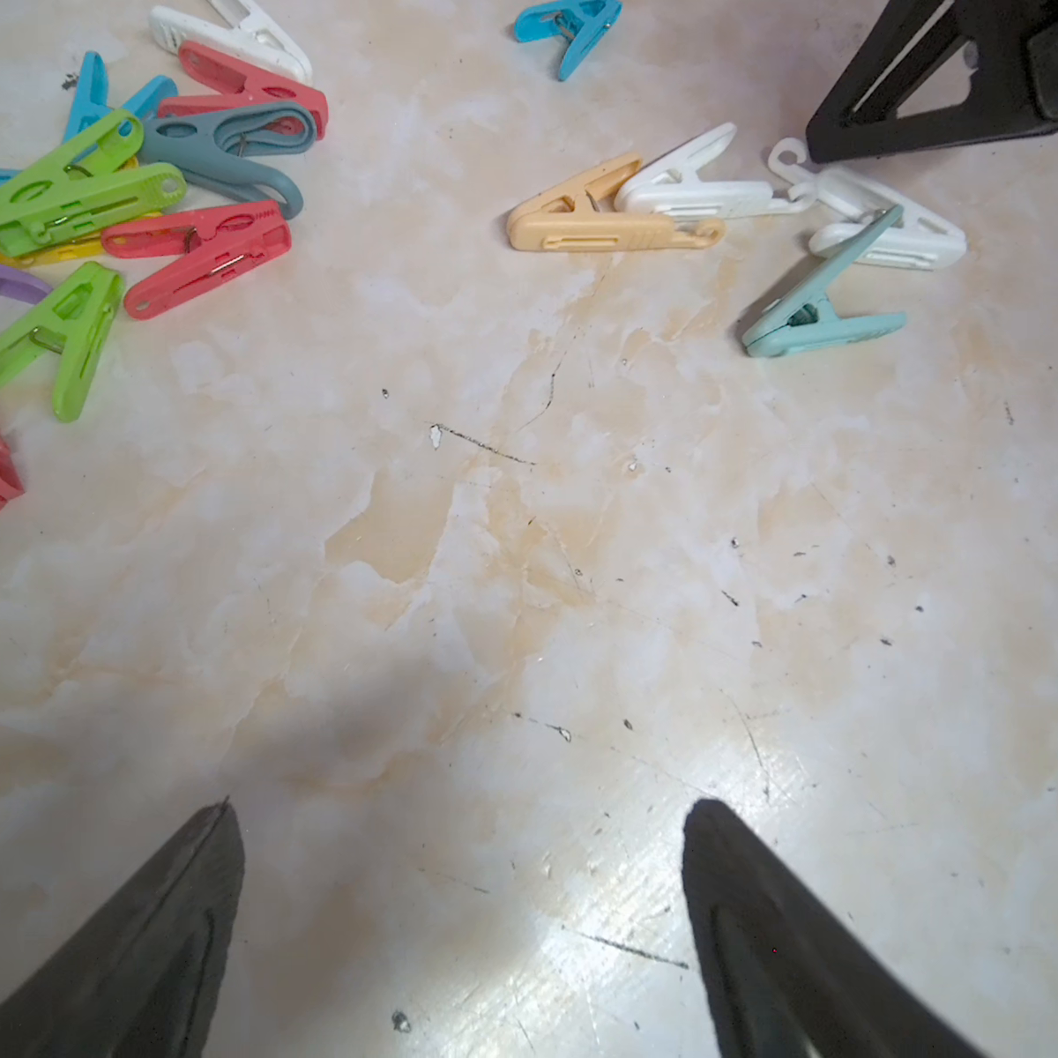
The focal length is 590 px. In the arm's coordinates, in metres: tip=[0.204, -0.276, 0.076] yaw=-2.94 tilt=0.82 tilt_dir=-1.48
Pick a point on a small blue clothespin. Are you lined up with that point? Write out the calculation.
Small blue clothespin: pixel (802, 324)
Spot straight below the gripper: (421, 806)
Error right in the picture ≈ 0.136 m
Error up in the picture ≈ 0.147 m
Picture right, in the arm's axes = (cos(yaw), sin(yaw)) = (cos(-2.94), sin(-2.94)) = (-0.980, -0.200)
Picture up, in the arm's axes = (-sin(yaw), cos(yaw)) = (0.200, -0.980)
Move = error right × picture right + error up × picture up = 0.136 × (-0.980, -0.200) + 0.147 × (0.200, -0.980) = (-0.104, -0.171) m
Goal = tip + move = (0.204, -0.276) + (-0.104, -0.171) = (0.100, -0.447) m
Distance to move = √((-0.104)² + (-0.171)²) = 0.200 m
Lined up (within 0.02 m)? 0.200 ≥ 0.02, so no
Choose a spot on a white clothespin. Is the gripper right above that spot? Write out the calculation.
White clothespin: pixel (926, 244)
Spot straight below the gripper: (421, 806)
Error right in the picture ≈ 0.196 m
Error up in the picture ≈ 0.185 m
Picture right, in the arm's axes = (cos(yaw), sin(yaw)) = (cos(-2.94), sin(-2.94)) = (-0.980, -0.200)
Picture up, in the arm's axes = (-sin(yaw), cos(yaw)) = (0.200, -0.980)
Move = error right × picture right + error up × picture up = 0.196 × (-0.980, -0.200) + 0.185 × (0.200, -0.980) = (-0.155, -0.221) m
Goal = tip + move = (0.204, -0.276) + (-0.155, -0.221) = (0.049, -0.497) m
Distance to move = √((-0.155)² + (-0.221)²) = 0.270 m
Lined up (within 0.02 m)? 0.270 ≥ 0.02, so no
